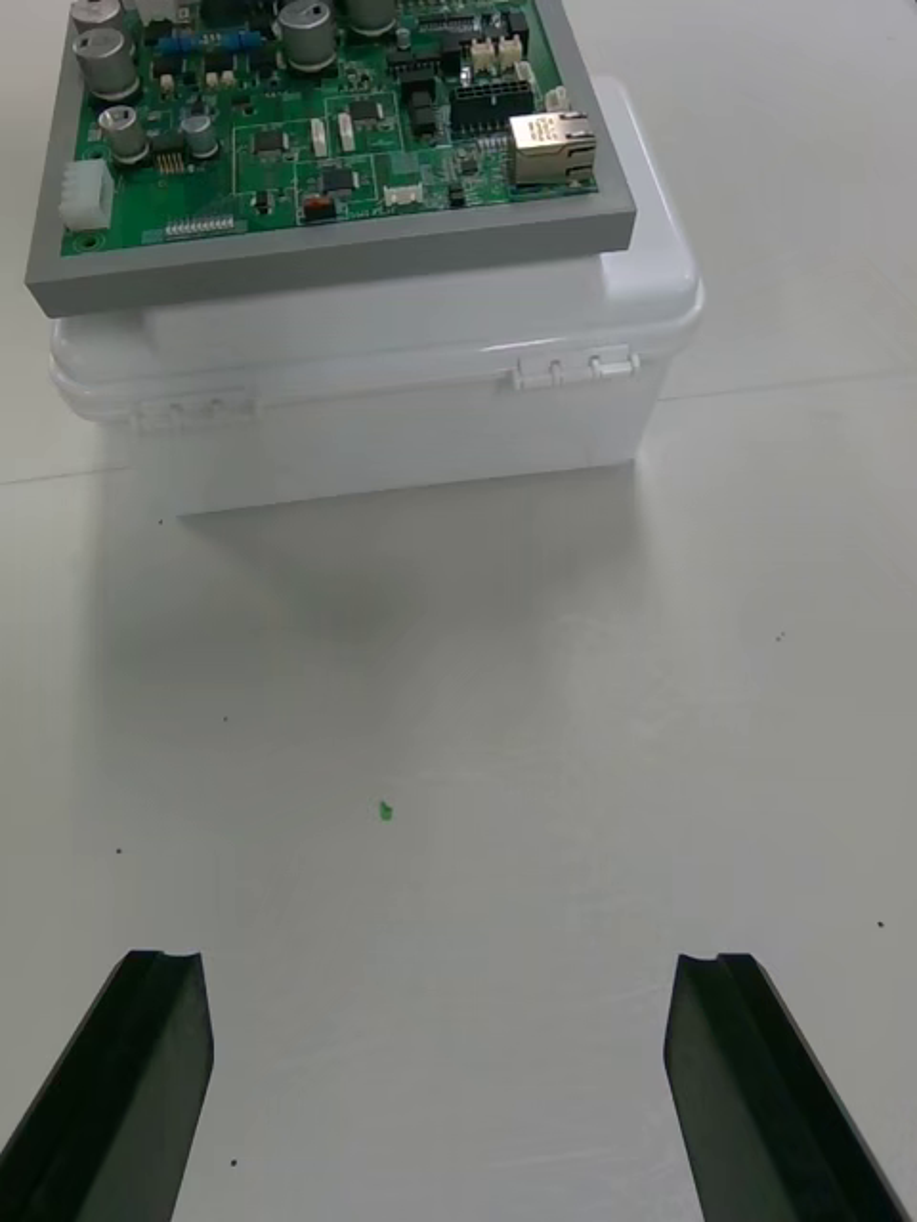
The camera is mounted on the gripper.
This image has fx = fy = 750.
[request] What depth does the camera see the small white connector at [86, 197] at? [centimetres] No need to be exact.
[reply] 23 centimetres
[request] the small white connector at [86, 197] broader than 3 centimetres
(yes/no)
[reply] no
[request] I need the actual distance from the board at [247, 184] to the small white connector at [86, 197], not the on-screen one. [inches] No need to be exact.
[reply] 2 inches
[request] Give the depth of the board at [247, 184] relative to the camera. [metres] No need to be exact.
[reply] 0.25 metres
